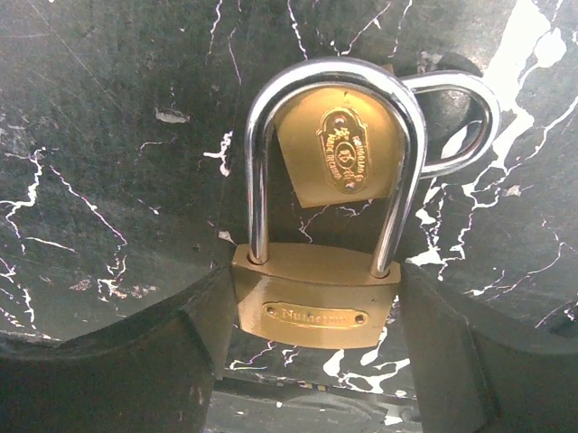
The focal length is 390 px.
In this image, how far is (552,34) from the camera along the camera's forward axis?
0.09 meters

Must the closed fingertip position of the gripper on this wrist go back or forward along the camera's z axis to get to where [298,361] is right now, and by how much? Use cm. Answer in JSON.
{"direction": "forward", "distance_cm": 5.0}

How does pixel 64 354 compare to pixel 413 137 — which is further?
pixel 413 137

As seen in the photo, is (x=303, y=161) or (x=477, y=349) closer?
(x=477, y=349)

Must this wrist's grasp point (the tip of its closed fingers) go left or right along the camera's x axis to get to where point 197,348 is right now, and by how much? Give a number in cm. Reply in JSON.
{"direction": "left", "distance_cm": 3.5}

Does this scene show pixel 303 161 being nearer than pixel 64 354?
No

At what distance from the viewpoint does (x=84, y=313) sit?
185mm

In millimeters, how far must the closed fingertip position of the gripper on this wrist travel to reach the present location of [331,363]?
73

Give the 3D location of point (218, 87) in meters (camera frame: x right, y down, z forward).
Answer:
(-0.019, -0.035, 0.108)

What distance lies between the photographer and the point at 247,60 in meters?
0.10

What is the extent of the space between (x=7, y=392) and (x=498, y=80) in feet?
0.38

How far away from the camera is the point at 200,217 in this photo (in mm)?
140

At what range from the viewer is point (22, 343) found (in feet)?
0.72

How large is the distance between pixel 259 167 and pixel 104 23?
51 millimetres

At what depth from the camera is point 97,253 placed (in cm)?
15.7

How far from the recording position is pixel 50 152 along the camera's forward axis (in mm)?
127

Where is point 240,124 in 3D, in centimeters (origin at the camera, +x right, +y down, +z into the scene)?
(-1.4, -2.7, 11.4)

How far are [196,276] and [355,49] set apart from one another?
0.348ft

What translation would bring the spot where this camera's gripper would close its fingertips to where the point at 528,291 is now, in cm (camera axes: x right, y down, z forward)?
(8.5, 1.0, 0.0)

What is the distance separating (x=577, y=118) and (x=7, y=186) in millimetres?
178

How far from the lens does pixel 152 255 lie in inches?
6.10

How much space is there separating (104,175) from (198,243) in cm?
3.9

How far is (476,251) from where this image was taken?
0.452 ft

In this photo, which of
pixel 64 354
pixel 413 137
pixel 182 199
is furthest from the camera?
pixel 182 199

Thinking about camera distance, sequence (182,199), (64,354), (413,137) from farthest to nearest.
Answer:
(182,199)
(413,137)
(64,354)

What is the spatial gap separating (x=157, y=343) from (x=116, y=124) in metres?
0.07

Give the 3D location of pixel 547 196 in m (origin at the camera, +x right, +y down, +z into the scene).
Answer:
(0.084, -0.007, 0.119)
